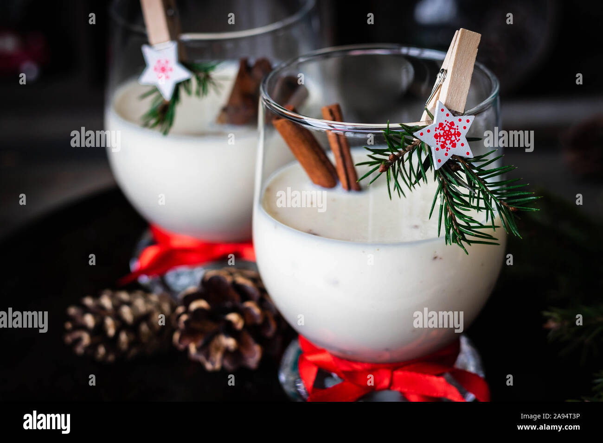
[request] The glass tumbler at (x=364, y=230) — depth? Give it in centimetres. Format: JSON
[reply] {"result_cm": 34.5}
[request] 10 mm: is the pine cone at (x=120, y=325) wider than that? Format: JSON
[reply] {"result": true}
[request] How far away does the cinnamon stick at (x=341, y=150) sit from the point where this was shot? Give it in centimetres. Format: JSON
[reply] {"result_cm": 36.0}
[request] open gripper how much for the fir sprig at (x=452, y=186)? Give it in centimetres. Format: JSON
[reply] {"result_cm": 3.3}
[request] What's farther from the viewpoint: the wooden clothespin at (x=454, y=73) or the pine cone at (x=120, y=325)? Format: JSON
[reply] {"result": "pine cone"}
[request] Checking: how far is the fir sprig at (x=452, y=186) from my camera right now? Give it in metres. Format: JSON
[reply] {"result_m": 0.322}
